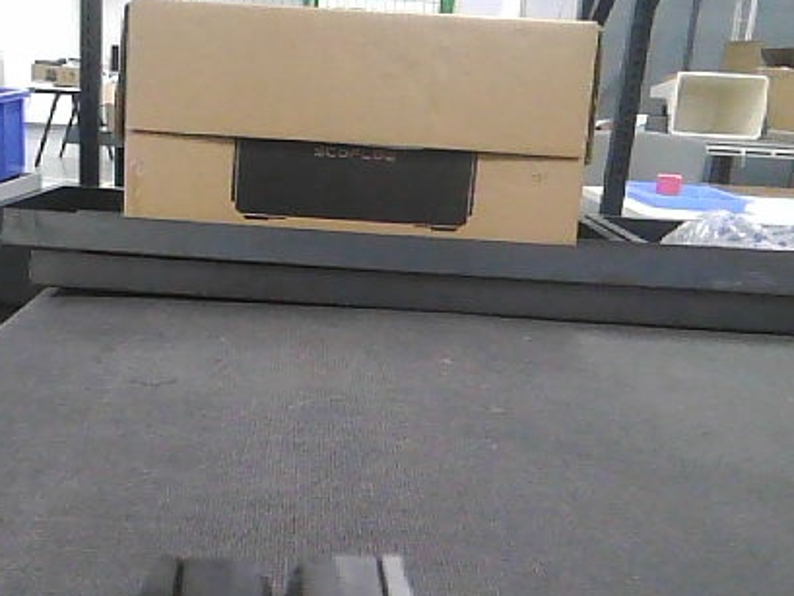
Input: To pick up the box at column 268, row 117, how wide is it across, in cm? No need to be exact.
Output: ~21 cm.
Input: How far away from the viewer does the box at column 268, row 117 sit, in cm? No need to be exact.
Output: ~95 cm.
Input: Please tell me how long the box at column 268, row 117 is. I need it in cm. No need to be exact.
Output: ~47 cm.
